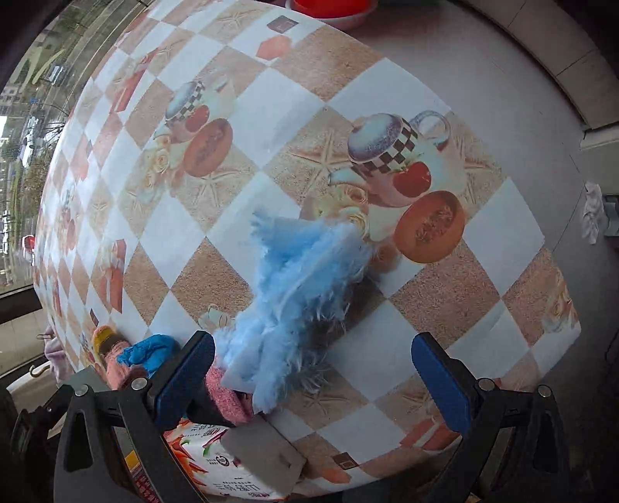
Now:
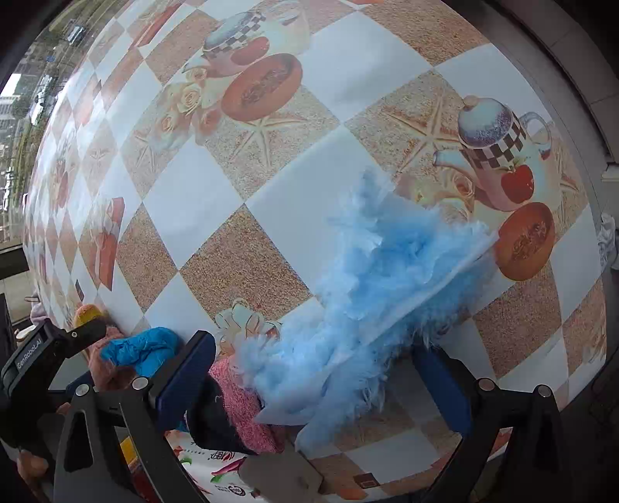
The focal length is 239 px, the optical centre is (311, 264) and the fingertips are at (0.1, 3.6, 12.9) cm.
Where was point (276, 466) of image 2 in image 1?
[254, 439]
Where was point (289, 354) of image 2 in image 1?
[241, 336]
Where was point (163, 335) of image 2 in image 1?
[162, 338]
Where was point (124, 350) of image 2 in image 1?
[134, 352]
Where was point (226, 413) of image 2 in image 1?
[207, 389]
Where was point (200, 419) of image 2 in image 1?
[193, 400]
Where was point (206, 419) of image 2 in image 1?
[196, 399]
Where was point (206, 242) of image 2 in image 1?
[186, 266]
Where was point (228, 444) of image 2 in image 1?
[212, 417]
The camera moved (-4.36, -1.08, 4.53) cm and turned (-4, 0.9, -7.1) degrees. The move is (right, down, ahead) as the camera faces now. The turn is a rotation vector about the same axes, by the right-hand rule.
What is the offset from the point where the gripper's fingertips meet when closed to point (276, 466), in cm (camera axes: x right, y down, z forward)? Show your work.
Same point in image 1: (254, 439)
Lens distortion: too large to triangulate
Depth by eye: about 12.4 cm
Right of the camera: about -2.5 cm
Down from the camera: about 14.5 cm
From the fingertips = (right, down, depth) - fingertips = (-2.5, 14.5, 12.4) - (0.1, 3.6, 12.9) = (-2.6, 10.9, -0.5) cm
Between the fingers? no
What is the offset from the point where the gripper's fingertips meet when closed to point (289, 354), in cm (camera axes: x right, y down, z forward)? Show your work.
Same point in image 1: (241, 336)
Lens distortion: too large to triangulate
Depth by eye: about 10.1 cm
Right of the camera: about -1.0 cm
Down from the camera: about 4.0 cm
From the fingertips = (right, down, depth) - fingertips = (-1.0, 4.0, 10.1) - (0.1, 3.6, 12.9) = (-1.1, 0.4, -2.8) cm
Between the fingers? maybe
